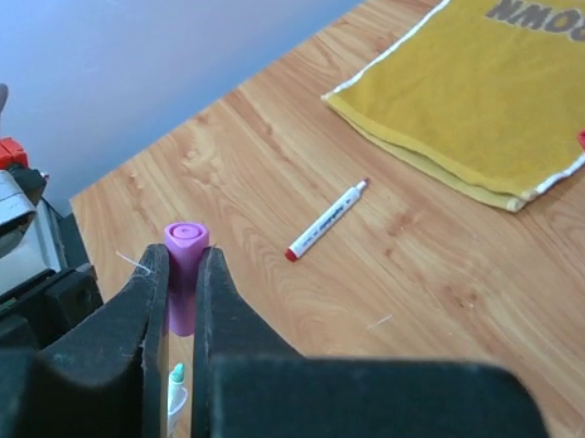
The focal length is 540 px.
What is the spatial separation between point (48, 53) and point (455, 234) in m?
0.481

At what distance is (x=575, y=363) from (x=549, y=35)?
339 mm

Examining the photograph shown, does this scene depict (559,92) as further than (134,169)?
No

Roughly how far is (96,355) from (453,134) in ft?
1.644

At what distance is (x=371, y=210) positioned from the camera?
522 millimetres

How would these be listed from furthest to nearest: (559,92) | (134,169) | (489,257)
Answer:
1. (134,169)
2. (559,92)
3. (489,257)

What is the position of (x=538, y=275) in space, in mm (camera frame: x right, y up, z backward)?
(182, -41, -439)

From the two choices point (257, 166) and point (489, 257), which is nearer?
point (489, 257)

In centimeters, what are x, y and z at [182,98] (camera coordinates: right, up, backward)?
(-14.9, 16.2, -71.2)

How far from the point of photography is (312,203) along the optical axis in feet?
1.800

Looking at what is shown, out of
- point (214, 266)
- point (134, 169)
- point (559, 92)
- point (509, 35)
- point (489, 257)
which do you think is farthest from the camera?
point (134, 169)

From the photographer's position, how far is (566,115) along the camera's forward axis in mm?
508

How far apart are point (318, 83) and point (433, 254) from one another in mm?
278

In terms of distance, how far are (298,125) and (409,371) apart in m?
0.601

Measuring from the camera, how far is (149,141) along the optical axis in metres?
0.726

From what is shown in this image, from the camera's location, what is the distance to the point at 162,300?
0.336 feet

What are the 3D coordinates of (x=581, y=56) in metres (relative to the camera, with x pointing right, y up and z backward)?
(0.269, 0.155, -0.546)

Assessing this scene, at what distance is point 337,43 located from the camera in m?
0.693

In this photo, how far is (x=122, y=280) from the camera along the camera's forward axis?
56.7 centimetres

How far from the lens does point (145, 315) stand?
0.305 ft

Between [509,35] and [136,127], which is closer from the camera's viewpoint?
[509,35]

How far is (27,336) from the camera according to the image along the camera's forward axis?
0.700 ft

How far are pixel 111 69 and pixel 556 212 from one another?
499 millimetres
